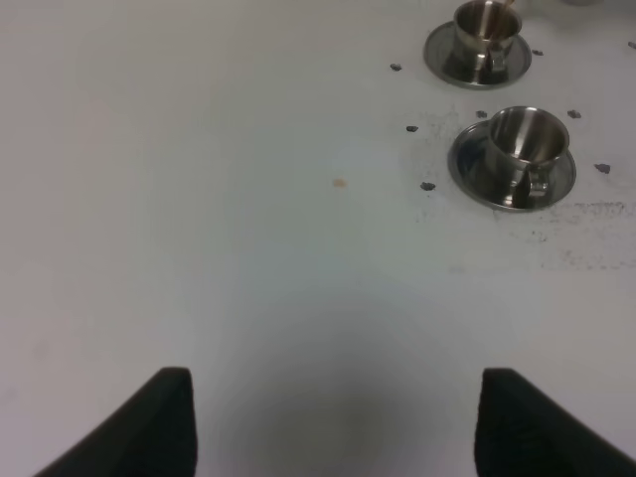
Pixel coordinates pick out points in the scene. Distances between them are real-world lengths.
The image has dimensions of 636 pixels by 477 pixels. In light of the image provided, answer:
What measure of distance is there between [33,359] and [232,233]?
6.02 inches

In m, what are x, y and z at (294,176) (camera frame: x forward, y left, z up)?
(0.473, 0.023, 0.052)

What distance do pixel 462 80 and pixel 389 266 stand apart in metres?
0.200

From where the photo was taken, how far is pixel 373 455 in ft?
1.162

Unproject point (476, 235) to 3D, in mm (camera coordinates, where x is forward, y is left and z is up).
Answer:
(443, -112, 5)

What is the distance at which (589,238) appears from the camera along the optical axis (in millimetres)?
441

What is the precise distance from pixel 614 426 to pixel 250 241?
0.263 m

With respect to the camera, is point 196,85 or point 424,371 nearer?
point 424,371

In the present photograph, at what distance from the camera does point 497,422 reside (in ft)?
0.363

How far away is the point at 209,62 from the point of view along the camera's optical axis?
547 millimetres

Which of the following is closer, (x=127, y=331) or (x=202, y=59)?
(x=127, y=331)

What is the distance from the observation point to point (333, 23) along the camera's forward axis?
22.90 inches

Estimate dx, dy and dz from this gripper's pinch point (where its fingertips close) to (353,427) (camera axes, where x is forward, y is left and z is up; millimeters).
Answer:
(239, -15, -81)

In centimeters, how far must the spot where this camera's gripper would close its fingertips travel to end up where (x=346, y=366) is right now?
26.6

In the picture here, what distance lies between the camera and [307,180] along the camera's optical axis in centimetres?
47.1

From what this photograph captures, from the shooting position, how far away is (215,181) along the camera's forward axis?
0.469 m

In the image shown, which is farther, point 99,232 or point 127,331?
point 99,232

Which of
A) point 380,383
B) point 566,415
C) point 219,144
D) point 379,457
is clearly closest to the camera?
point 566,415

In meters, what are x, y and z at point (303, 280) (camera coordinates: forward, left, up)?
(0.420, 0.014, -0.027)

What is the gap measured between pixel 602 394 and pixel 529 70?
11.84 inches

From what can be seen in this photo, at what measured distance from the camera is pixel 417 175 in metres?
0.475

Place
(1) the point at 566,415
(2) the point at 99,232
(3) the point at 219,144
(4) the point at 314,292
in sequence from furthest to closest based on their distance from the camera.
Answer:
(3) the point at 219,144, (2) the point at 99,232, (4) the point at 314,292, (1) the point at 566,415

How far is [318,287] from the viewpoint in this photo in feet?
1.369

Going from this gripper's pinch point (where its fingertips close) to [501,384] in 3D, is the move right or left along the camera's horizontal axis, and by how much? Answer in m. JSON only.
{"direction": "right", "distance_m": 0.029}

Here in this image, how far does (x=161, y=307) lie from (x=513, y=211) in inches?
10.36

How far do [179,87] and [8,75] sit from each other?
152mm

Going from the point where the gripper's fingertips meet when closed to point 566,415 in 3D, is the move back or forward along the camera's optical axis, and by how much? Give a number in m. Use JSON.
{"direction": "back", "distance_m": 0.026}
